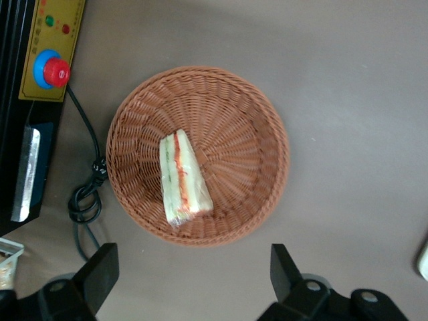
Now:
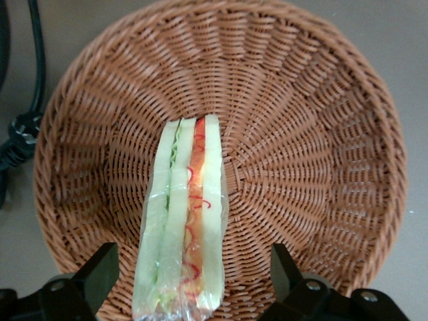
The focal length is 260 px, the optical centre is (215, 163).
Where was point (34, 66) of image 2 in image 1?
[89, 134]
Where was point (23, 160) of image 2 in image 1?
[102, 181]
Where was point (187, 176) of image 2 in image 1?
[175, 164]
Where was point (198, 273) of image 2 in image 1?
[187, 201]
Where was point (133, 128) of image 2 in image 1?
[146, 148]
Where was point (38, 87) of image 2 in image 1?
[95, 144]
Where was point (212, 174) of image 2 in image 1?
[185, 160]
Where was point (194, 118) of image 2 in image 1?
[173, 133]
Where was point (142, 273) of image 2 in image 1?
[167, 207]
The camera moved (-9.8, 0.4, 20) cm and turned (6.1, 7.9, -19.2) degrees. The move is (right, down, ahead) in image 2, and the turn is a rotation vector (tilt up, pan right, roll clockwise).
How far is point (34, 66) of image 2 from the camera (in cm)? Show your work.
Same point in image 1: (89, 134)
Lens distortion: small
With the camera's turn undone = (89, 134) rotated by (-6.1, -7.9, 19.2) degrees = (58, 112)
Shift in y = 112 - 66 = 46 px
Pixels from centre = 112 - 163 = -51 px
Depth = (focal length * move down - pixels from centre * move ahead) / shift = (260 * 0.4 - (-51) * 20) / 46 = (104 - (-1020)) / 46 = 1124 / 46 = 24.4 cm
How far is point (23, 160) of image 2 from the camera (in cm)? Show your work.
Same point in image 1: (102, 181)
Lens distortion: small
With the camera's turn undone = (102, 181) rotated by (-6.1, -7.9, 19.2) degrees = (52, 163)
Shift in x = 52 - 23 = 29 px
Pixels from centre = 52 - 215 = -163 px
Depth = (focal length * move right - pixels from centre * move ahead) / shift = (260 * (-9.8) - (-163) * 20) / 29 = (-2548 - (-3260)) / 29 = 712 / 29 = 24.6 cm
